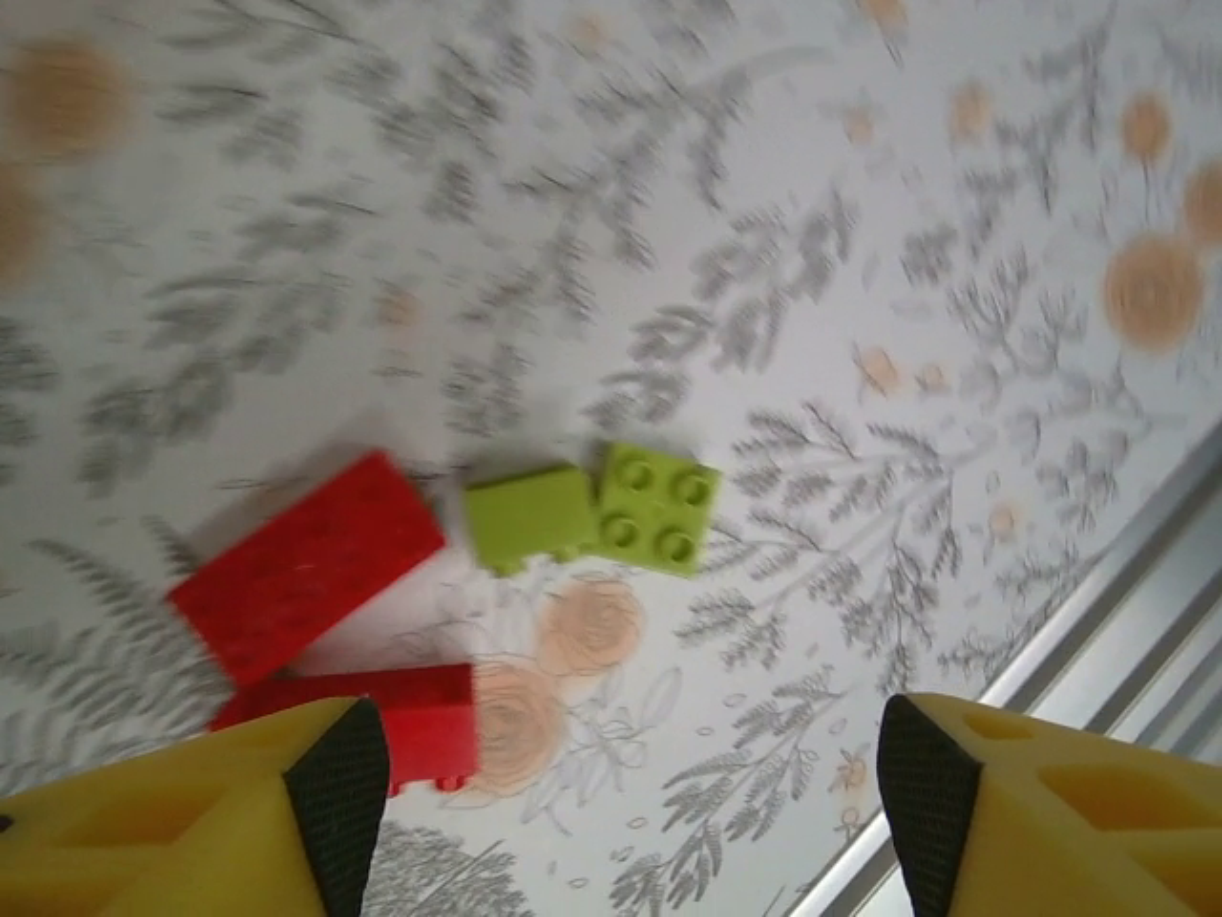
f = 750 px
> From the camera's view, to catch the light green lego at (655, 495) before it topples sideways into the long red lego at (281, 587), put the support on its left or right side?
left
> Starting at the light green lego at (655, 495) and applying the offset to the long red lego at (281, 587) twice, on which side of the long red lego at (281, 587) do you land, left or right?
left
